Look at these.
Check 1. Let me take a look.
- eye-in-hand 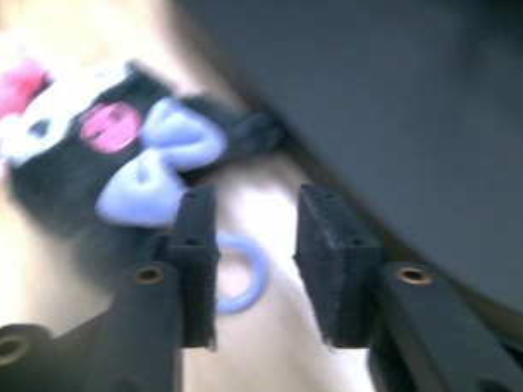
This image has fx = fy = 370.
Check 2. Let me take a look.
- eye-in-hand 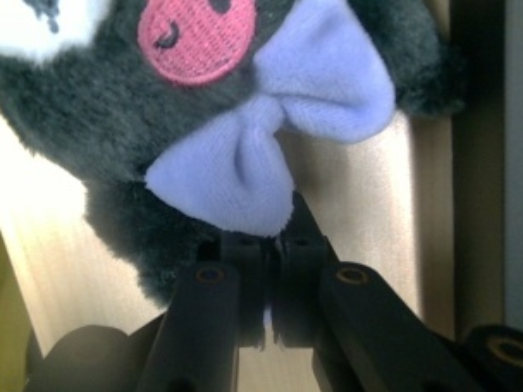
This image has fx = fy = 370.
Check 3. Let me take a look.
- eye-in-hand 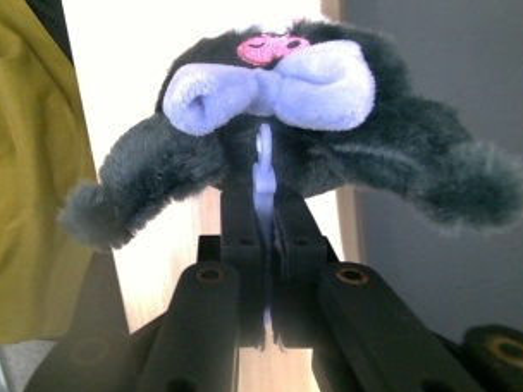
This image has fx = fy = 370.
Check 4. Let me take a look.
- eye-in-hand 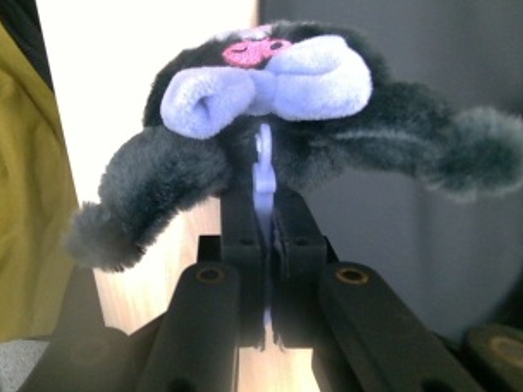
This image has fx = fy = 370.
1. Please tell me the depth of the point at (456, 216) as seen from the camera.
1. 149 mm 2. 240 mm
2
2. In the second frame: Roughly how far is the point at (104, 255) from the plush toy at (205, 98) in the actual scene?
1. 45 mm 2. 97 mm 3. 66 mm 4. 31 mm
3
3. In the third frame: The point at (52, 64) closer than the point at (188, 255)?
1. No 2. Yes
1
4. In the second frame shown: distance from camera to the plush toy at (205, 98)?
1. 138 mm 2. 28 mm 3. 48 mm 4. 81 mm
4
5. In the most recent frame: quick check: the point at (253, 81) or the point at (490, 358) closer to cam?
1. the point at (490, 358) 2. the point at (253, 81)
1
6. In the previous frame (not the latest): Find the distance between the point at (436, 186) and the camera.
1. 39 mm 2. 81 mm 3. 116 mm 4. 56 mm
2
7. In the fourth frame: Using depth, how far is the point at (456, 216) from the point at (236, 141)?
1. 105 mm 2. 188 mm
2
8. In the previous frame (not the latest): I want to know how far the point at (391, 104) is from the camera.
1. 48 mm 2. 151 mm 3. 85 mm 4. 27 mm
3
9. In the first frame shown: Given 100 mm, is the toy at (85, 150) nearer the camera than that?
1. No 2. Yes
1
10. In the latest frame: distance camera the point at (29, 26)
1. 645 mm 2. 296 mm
2
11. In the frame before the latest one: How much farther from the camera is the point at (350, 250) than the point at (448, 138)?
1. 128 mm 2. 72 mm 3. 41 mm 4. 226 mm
1
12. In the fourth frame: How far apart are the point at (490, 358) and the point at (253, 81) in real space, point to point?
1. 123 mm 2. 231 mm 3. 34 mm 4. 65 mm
4
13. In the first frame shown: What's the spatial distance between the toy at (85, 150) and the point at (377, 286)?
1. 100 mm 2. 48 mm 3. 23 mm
1
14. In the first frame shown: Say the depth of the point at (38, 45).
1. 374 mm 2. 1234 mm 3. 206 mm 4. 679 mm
3
